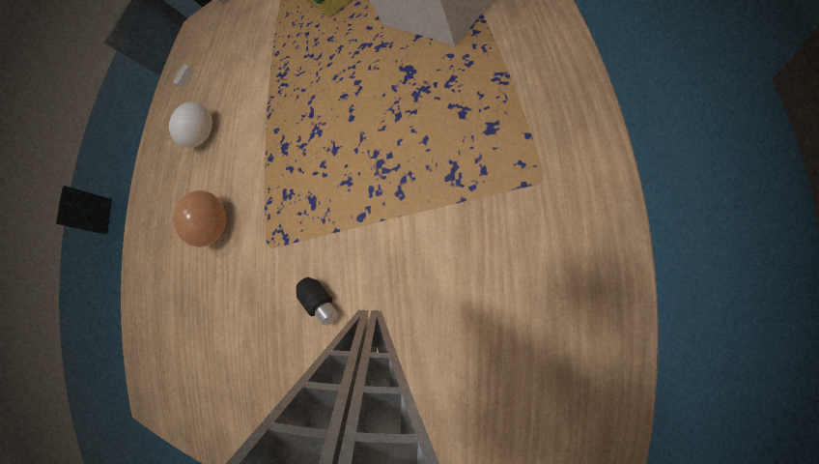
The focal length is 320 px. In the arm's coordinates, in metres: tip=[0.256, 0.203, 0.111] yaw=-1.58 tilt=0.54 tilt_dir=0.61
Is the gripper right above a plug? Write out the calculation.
Plug: pixel (316, 301)
Where the gripper would land: (443, 306)
Offset right in the image ≈ -0.089 m
Offset up in the image ≈ 0.001 m
Image right, in the arm's axes = (cos(yaw), sin(yaw)) = (cos(-1.58), sin(-1.58)) = (-0.009, -1.000)
Image up, in the arm's axes = (-sin(yaw), cos(yaw)) = (1.000, -0.009)
Move = offset right * image right + offset up * image up = -0.089 * (-0.009, -1.000) + 0.001 * (1.000, -0.009) = (0.002, 0.089) m
Goal = tip + move = (0.256, 0.203) + (0.002, 0.089) = (0.258, 0.292) m
Length of the move = sqrt(0.002^2 + 0.089^2) = 0.089 m
Lined up (within 0.02 m)? 0.089 >= 0.02, so no
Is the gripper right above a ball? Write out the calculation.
Ball: pixel (199, 218)
Where the gripper would land: (443, 306)
Offset right in the image ≈ -0.213 m
Offset up in the image ≈ 0.064 m
Image right, in the arm's axes = (cos(yaw), sin(yaw)) = (cos(-1.58), sin(-1.58)) = (-0.009, -1.000)
Image up, in the arm's axes = (-sin(yaw), cos(yaw)) = (1.000, -0.009)
Move = offset right * image right + offset up * image up = -0.213 * (-0.009, -1.000) + 0.064 * (1.000, -0.009) = (0.066, 0.212) m
Goal = tip + move = (0.256, 0.203) + (0.066, 0.212) = (0.322, 0.415) m
Length of the move = sqrt(0.066^2 + 0.212^2) = 0.222 m
Lined up (within 0.02 m)? 0.222 >= 0.02, so no
